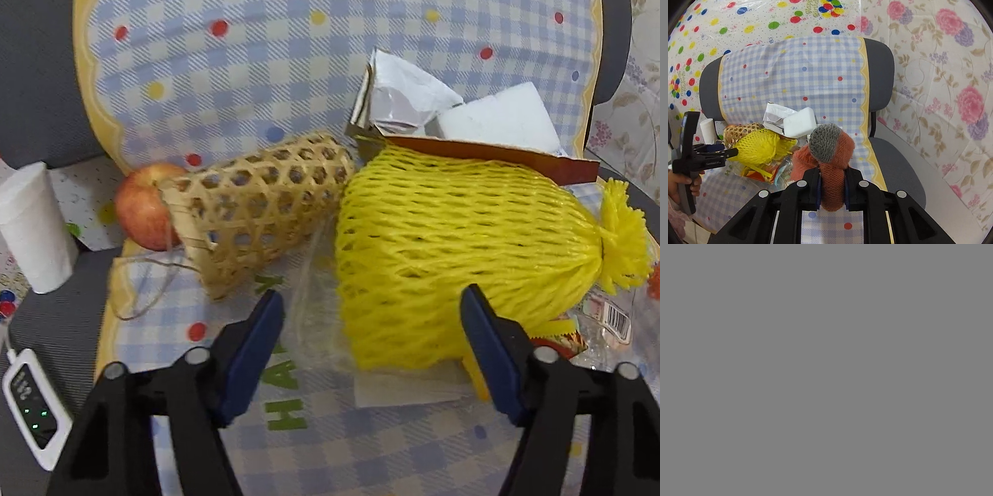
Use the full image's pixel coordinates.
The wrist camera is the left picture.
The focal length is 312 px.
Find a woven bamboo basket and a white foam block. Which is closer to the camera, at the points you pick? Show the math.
Woven bamboo basket: pixel (260, 209), depth ~ 17.5 cm
White foam block: pixel (499, 122), depth ~ 25.1 cm
Compare the depths: 17.5 < 25.1
Closer to the camera: woven bamboo basket
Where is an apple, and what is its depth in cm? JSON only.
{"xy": [142, 209], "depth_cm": 19.6}
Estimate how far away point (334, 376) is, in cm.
16.3
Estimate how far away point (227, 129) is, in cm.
22.9
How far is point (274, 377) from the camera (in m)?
0.16
